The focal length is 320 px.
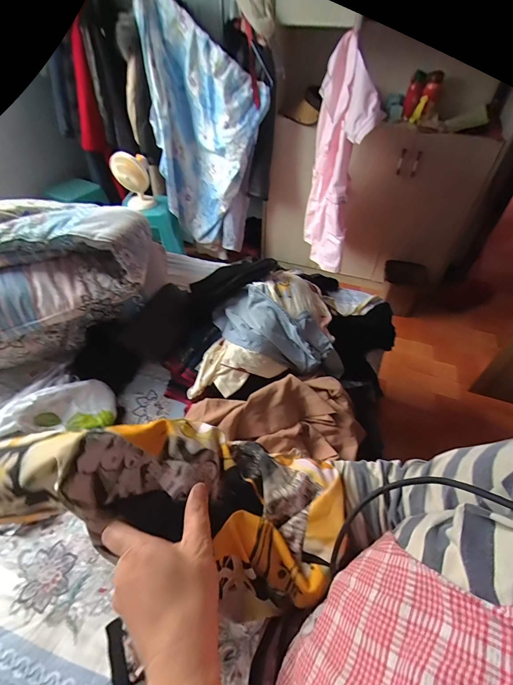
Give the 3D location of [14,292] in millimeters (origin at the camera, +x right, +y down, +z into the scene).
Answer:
(-589, -121, 785)

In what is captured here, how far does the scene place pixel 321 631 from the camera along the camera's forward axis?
233mm

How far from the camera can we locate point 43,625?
0.574 meters

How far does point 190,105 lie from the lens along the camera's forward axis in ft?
5.476

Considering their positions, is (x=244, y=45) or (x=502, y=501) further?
(x=244, y=45)

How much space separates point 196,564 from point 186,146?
1983mm

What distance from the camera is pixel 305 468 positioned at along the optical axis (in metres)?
0.358

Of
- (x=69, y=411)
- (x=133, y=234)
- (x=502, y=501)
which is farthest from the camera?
(x=133, y=234)

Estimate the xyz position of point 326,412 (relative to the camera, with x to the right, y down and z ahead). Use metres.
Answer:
(0.165, 0.165, 0.755)

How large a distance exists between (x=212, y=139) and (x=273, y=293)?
124.7 centimetres

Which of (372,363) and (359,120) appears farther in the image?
(359,120)

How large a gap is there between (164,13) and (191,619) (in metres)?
2.146

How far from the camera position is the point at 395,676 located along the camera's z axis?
0.587 feet

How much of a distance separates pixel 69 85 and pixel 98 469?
2191 mm

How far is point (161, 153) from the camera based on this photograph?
1.761 metres

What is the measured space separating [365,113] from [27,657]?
161.3cm

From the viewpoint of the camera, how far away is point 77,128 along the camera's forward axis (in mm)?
1807

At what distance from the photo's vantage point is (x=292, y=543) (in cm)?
32.4

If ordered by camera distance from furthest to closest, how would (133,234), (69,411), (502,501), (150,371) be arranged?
(150,371), (133,234), (69,411), (502,501)

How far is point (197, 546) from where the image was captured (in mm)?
273

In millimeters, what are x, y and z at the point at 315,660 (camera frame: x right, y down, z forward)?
(40, 216, 220)

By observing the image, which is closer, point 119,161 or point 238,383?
point 238,383

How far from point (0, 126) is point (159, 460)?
2.388m
